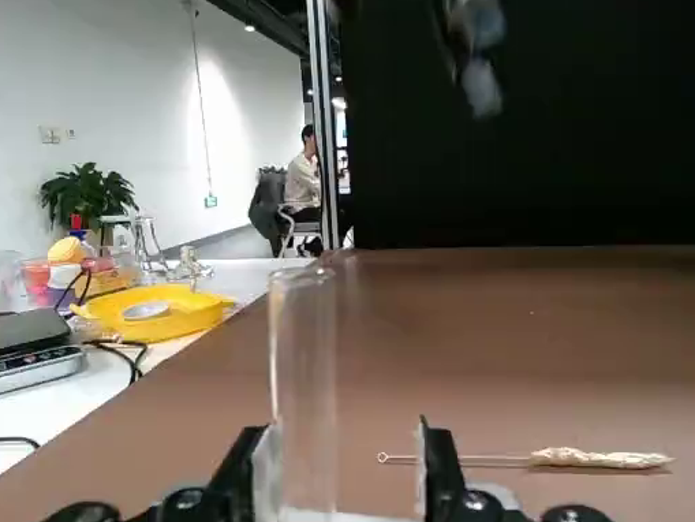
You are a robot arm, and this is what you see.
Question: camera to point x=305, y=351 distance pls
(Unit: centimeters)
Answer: Estimated at 16.4 cm.

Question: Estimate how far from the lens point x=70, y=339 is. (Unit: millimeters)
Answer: About 634 mm from the camera.

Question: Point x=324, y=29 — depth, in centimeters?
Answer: 118.4 cm from the camera.

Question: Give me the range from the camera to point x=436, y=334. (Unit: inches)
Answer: Maybe 25.2 in.

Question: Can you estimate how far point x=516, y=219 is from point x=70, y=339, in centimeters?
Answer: Close to 93.8 cm.

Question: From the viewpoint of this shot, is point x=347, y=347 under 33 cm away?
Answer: No.

